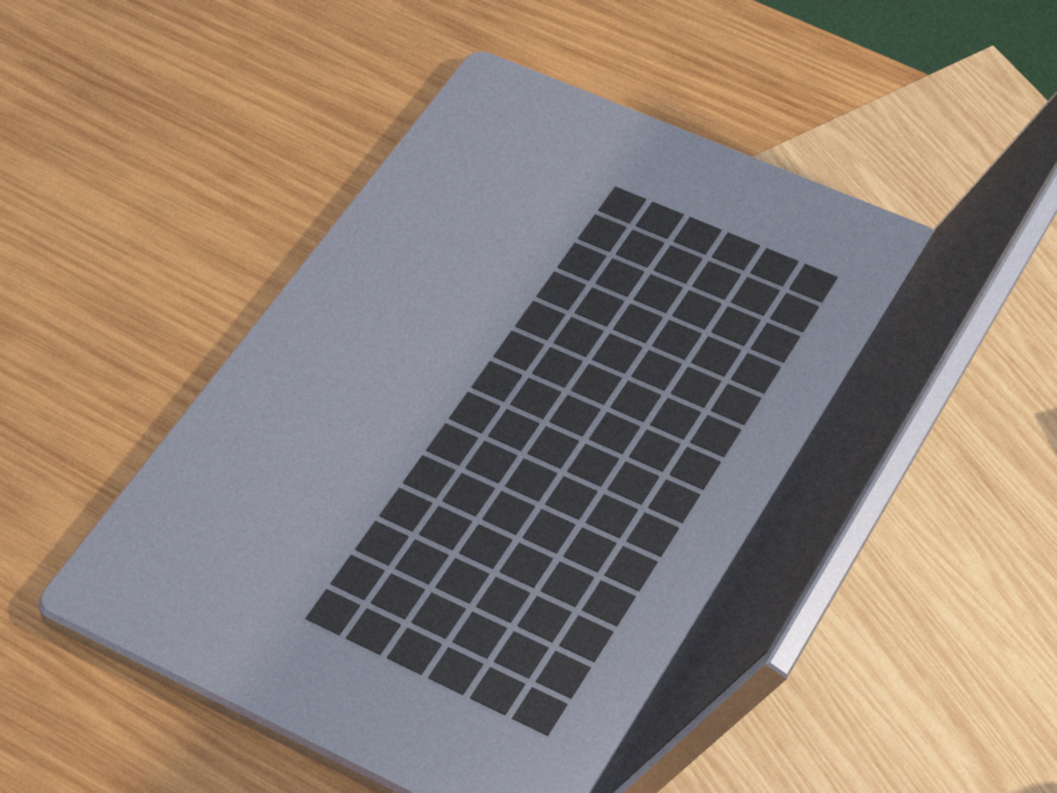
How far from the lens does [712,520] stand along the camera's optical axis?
3.562 ft

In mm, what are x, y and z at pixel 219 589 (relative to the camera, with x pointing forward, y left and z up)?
(1068, 125, -78)

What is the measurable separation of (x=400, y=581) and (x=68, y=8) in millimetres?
386

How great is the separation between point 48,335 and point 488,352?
19.7cm

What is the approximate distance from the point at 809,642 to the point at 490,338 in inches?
7.75

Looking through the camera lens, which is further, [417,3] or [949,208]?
[417,3]

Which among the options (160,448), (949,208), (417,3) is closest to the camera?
(160,448)

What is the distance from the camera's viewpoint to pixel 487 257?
1172 mm

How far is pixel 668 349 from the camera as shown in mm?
1139

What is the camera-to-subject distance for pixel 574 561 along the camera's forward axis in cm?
107.4

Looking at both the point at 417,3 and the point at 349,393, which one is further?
the point at 417,3

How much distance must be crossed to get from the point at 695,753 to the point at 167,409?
0.362 m

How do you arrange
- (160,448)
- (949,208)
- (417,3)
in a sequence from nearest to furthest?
(160,448), (949,208), (417,3)

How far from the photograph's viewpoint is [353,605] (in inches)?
41.79

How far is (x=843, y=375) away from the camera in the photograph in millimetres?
1130

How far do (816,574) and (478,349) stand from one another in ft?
1.124

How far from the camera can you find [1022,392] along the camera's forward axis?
1.139 metres

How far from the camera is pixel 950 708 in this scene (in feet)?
3.427

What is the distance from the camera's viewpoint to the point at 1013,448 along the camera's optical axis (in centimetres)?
112.1

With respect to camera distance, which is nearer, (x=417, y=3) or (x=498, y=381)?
(x=498, y=381)

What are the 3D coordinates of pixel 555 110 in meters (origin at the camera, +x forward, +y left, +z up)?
(1.226, -0.012, 0.132)

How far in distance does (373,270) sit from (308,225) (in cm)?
5.2

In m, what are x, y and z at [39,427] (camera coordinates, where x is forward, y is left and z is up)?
(1.136, 0.210, -0.013)
